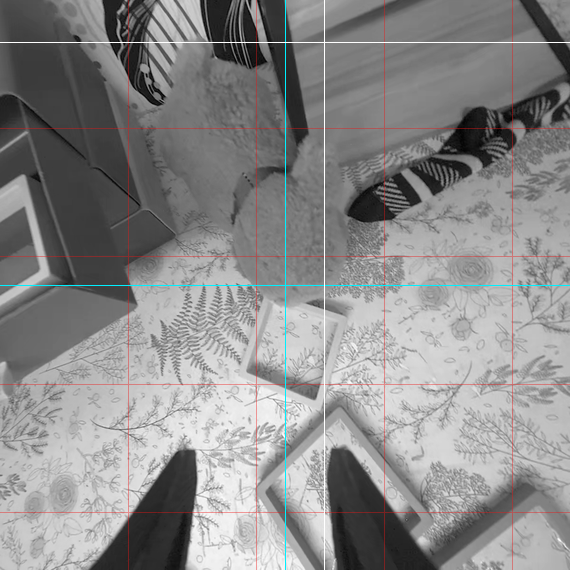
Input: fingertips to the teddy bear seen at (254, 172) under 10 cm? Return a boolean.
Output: false
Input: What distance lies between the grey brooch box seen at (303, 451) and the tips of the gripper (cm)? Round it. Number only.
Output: 23
